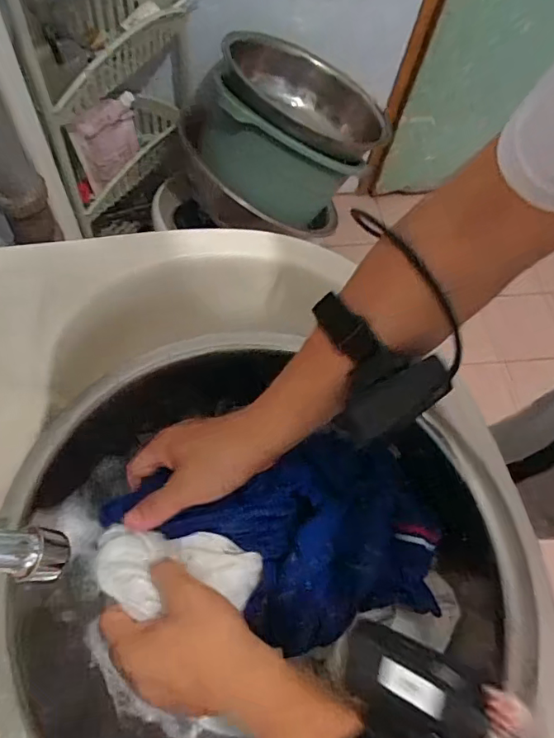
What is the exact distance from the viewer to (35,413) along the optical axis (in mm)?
478

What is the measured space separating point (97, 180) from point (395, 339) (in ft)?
3.42

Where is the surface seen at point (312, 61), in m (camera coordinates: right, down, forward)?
(0.079, -0.728, 1.197)

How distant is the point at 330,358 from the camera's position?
1.216ft

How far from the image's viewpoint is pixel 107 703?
0.42 m

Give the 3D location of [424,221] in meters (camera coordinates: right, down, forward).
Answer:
(0.097, -0.101, 0.359)

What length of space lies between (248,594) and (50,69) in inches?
35.38

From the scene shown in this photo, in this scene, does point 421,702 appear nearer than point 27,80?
Yes

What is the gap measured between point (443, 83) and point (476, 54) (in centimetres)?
9.2

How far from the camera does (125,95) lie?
3.418ft

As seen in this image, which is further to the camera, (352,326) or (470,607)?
(470,607)

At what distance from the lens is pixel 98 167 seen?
1.14 meters

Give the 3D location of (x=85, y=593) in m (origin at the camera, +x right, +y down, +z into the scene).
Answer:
(-0.169, 0.195, 0.447)

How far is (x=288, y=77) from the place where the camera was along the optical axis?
1.17 meters

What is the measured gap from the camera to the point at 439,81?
4.318ft

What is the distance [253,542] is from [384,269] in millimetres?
236

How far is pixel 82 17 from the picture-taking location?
103.8cm

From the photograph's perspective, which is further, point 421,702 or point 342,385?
point 342,385

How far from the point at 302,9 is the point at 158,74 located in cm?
42.2

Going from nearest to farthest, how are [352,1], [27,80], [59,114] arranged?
[27,80], [59,114], [352,1]

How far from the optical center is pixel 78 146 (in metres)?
1.04

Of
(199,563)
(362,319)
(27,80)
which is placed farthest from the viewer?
(27,80)

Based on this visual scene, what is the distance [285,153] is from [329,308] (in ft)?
2.39
